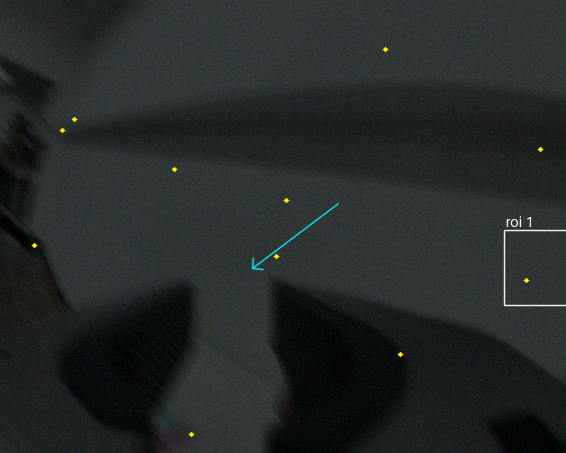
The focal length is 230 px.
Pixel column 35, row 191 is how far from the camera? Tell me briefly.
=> Estimated at 192.1 cm.
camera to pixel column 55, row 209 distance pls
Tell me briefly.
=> 180.1 cm or so.
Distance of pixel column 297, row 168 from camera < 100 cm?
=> Yes.
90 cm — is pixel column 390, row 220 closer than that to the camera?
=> Yes.
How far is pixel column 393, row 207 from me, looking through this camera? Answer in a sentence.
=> It's 52.6 cm away.
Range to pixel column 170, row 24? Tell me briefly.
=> Depth: 76.6 cm.
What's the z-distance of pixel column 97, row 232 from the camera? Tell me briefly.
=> 116.5 cm.
